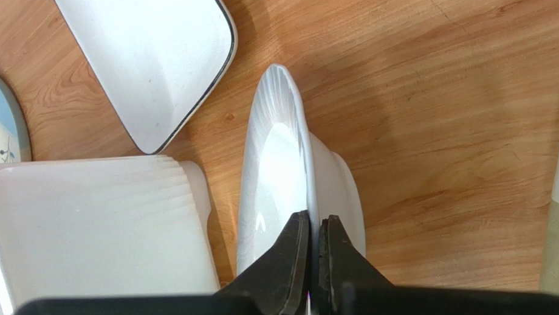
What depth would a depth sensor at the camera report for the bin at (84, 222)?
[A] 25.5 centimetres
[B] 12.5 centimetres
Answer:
A
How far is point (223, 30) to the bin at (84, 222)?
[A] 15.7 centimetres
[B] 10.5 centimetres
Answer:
A
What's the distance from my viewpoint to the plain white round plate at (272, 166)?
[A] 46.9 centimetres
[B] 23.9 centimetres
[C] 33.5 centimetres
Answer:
B
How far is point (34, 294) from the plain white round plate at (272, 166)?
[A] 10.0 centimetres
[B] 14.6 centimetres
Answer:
B
